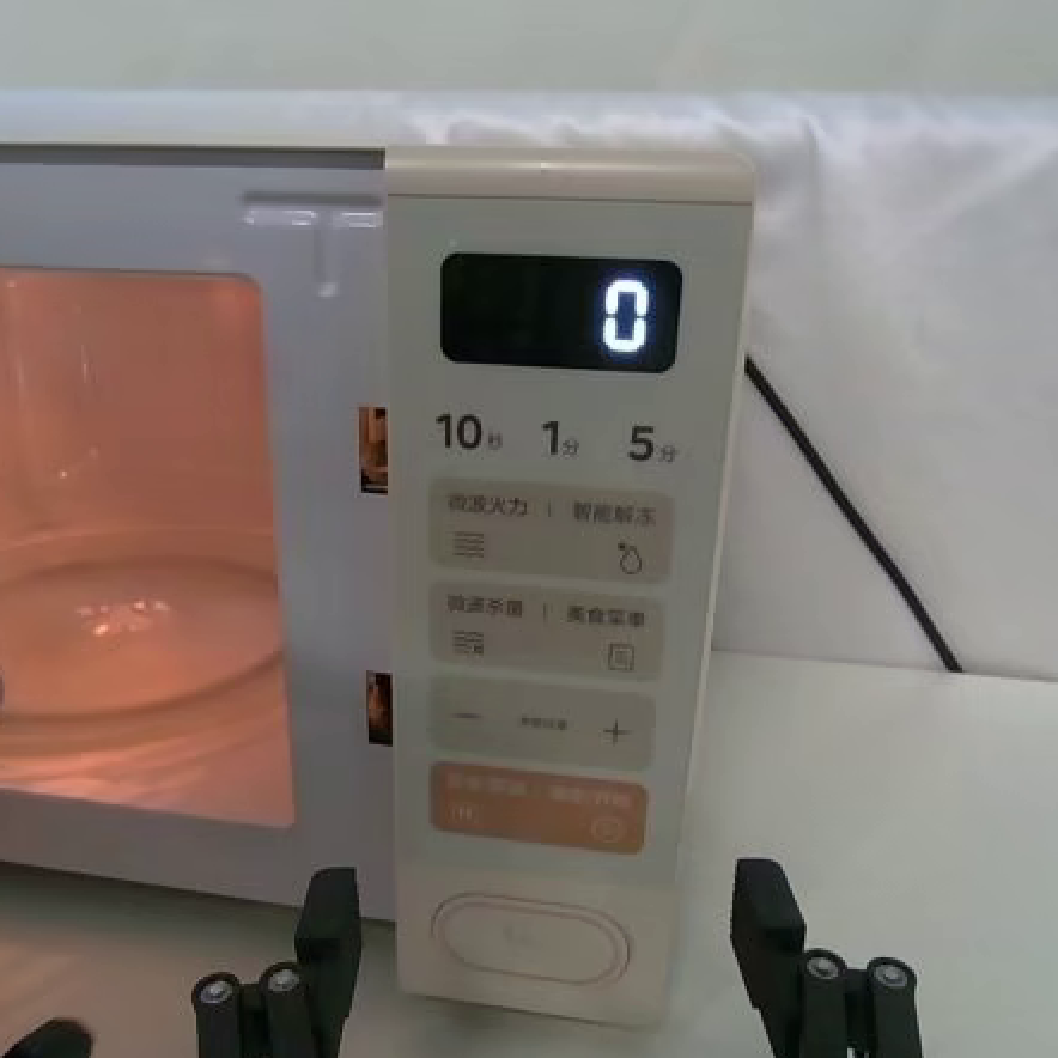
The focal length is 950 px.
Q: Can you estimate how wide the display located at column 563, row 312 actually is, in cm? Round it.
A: The display located at column 563, row 312: about 2 centimeters.
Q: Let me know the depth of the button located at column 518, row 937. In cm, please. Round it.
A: The depth is 27 centimeters.
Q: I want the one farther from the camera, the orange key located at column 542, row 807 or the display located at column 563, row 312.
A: I'd go with the orange key.
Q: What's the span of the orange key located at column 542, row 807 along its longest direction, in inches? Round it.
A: Around 2 inches long.
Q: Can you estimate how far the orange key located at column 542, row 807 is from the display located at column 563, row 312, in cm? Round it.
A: 13 centimeters
